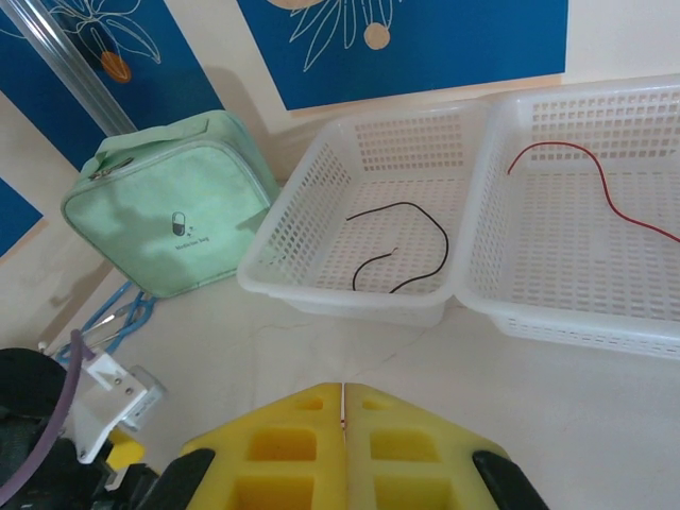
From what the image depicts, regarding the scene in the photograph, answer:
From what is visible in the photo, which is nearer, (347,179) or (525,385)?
(525,385)

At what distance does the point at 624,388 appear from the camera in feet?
1.226

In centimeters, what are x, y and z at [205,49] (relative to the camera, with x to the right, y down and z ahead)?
(-21.2, -33.0, 66.4)

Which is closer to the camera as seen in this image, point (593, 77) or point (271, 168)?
point (593, 77)

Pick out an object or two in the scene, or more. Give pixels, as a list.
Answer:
- black cable (447, 247)

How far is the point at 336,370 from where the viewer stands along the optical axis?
19.15 inches

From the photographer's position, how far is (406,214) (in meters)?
0.612

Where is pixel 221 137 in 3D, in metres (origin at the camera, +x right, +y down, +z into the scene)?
(-0.142, -0.143, 0.508)

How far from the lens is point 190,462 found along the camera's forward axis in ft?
0.199

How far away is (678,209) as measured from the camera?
0.469 m

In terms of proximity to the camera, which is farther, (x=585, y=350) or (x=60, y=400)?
(x=585, y=350)

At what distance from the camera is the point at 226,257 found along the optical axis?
0.622 metres

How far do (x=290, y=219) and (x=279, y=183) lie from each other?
29.1 cm

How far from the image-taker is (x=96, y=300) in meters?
0.743

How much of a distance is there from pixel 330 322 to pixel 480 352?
7.33 inches

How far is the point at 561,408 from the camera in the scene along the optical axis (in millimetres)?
380

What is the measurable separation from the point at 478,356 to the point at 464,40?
1.272ft

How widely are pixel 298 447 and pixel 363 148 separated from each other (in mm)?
643
